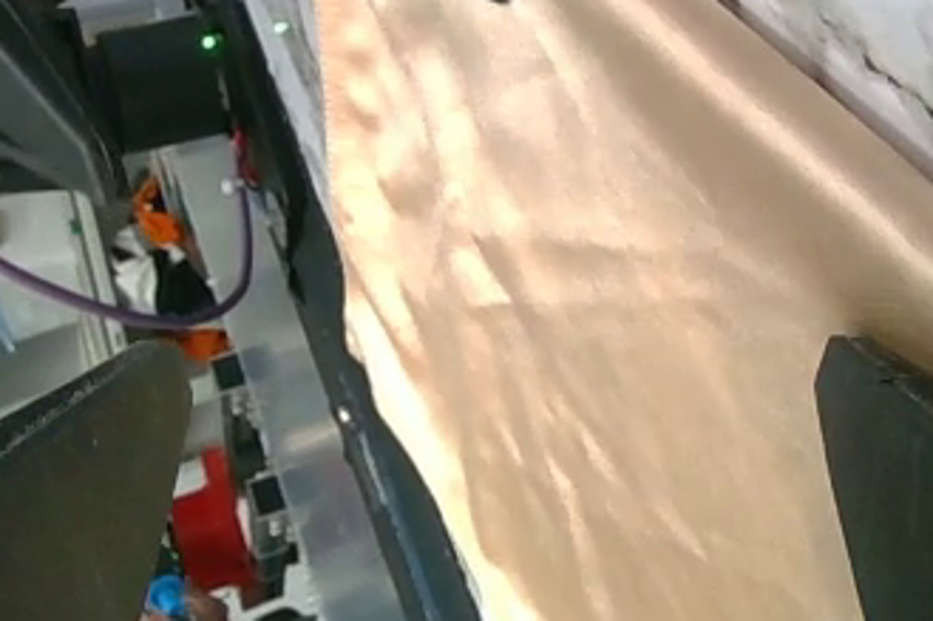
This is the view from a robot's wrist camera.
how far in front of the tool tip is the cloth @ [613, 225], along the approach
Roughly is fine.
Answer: ~5 cm
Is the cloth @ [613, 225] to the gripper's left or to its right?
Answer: right
